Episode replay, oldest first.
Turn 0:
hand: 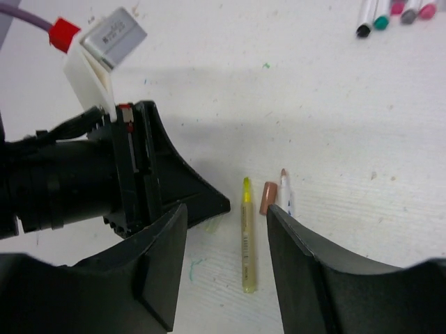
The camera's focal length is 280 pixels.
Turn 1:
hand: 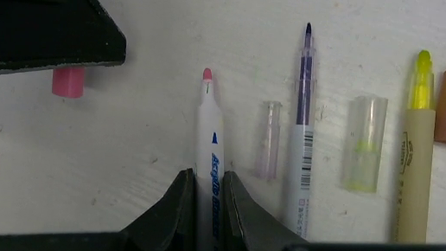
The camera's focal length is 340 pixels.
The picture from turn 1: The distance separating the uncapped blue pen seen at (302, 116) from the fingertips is 0.05 m.
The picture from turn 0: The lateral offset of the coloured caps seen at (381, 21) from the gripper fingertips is 0.15 m to the right.
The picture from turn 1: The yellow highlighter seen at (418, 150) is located 0.08 m from the end effector's fingertips.
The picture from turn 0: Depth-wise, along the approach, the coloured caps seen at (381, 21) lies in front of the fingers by 0.19 m.
